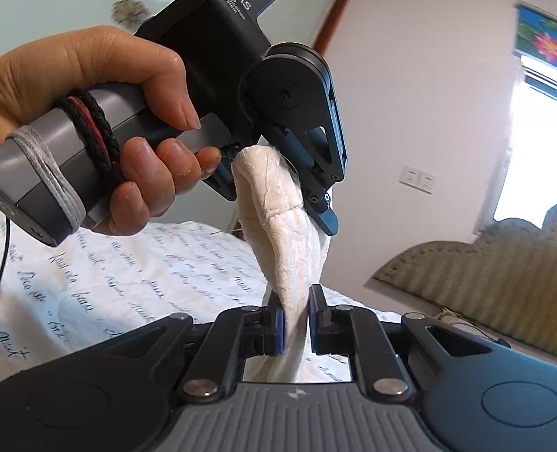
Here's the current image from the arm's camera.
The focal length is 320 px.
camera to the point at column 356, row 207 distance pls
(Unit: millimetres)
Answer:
around 1604 millimetres
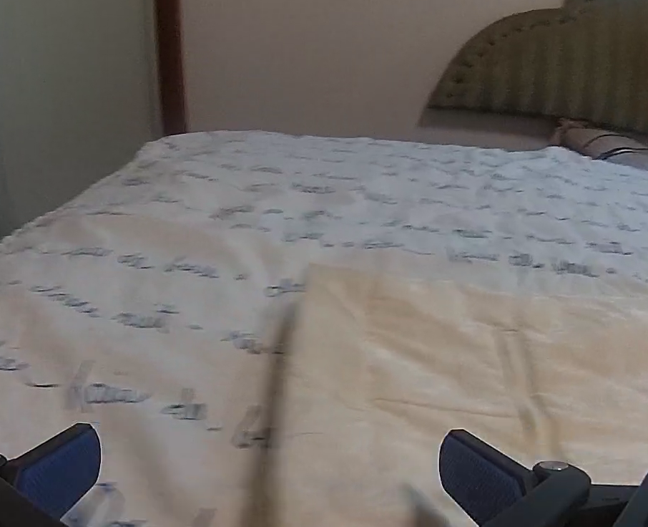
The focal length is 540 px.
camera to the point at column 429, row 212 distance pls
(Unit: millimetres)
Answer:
around 478 millimetres
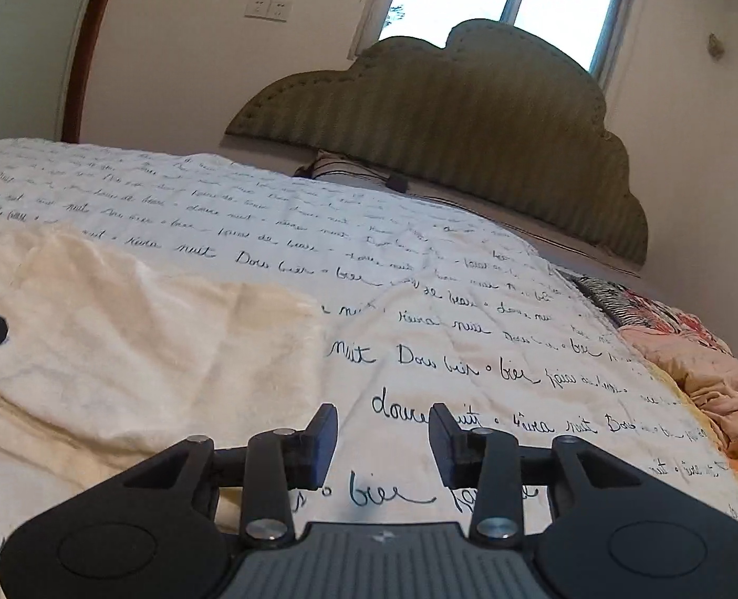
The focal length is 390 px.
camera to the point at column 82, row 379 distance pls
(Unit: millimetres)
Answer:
around 190 millimetres
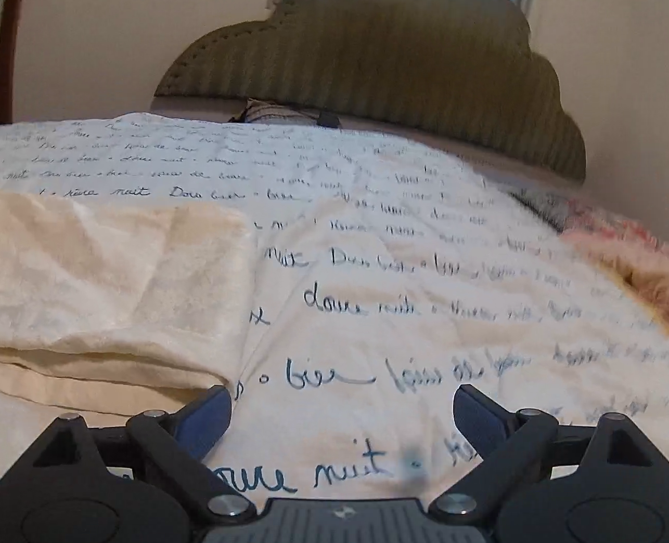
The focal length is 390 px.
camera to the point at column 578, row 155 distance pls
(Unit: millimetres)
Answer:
around 1775 millimetres
